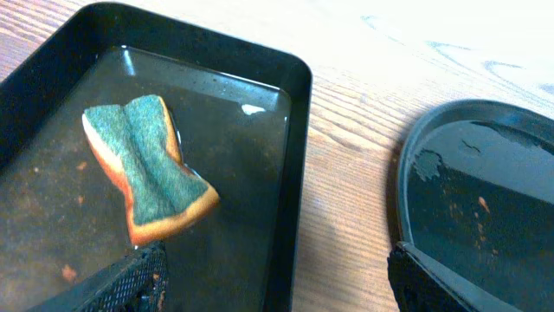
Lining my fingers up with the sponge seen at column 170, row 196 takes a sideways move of 0.063 m left.
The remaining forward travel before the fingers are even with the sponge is 0.067 m.
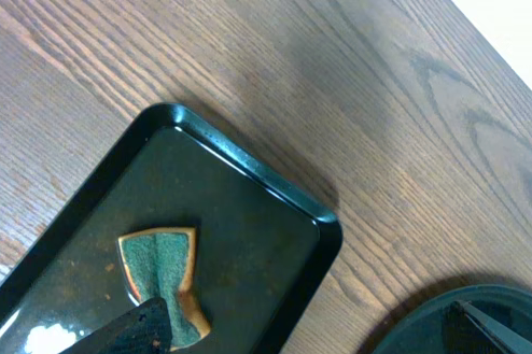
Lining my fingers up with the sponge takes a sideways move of 0.110 m left.
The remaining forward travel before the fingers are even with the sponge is 0.142 m.
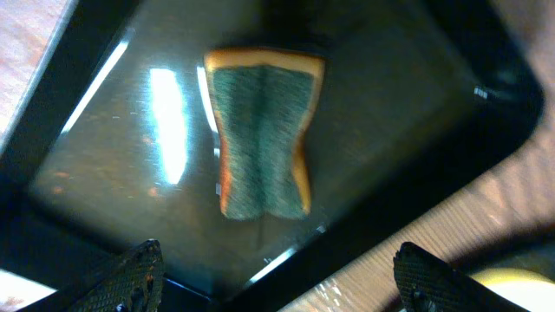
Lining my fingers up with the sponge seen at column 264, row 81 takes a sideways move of 0.006 m left.
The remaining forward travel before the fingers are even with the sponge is 0.061 m.
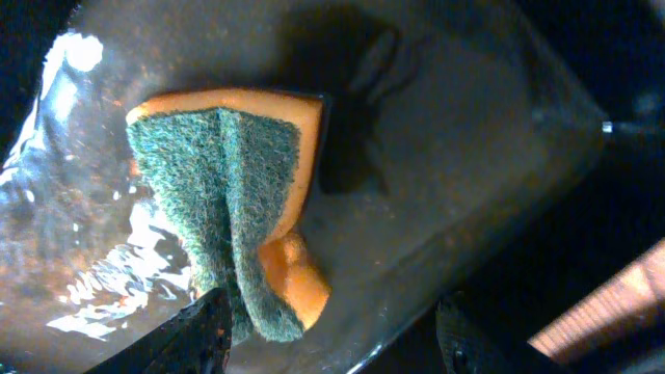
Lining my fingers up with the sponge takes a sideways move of 0.030 m left.
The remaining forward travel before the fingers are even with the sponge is 0.019 m.
